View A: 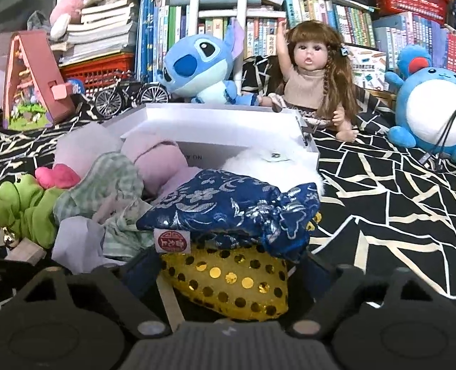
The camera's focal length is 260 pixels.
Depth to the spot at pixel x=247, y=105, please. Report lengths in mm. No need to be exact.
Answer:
483 mm
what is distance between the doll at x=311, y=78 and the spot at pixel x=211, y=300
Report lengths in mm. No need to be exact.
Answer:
457 mm
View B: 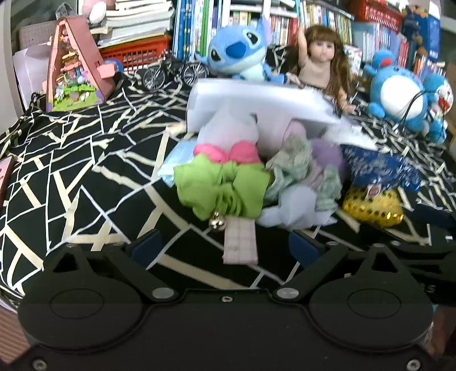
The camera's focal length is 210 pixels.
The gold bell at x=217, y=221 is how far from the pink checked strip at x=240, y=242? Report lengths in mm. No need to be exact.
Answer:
25 mm
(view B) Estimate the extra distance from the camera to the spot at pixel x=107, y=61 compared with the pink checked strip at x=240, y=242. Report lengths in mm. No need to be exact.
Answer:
307 mm
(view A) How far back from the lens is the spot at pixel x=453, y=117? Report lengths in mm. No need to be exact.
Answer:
329 mm
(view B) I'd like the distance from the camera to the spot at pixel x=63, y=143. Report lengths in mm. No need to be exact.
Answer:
282 mm
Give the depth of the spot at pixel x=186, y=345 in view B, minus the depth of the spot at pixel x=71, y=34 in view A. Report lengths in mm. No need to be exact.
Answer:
-474 mm
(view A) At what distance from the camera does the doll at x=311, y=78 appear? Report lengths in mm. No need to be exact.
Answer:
464 mm
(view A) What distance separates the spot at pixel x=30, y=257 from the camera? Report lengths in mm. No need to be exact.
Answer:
154 mm
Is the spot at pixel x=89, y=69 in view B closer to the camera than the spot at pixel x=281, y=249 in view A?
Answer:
No
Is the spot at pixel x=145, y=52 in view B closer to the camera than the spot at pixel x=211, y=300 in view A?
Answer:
No
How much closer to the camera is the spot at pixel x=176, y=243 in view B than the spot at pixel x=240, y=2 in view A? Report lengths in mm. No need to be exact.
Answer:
315 mm
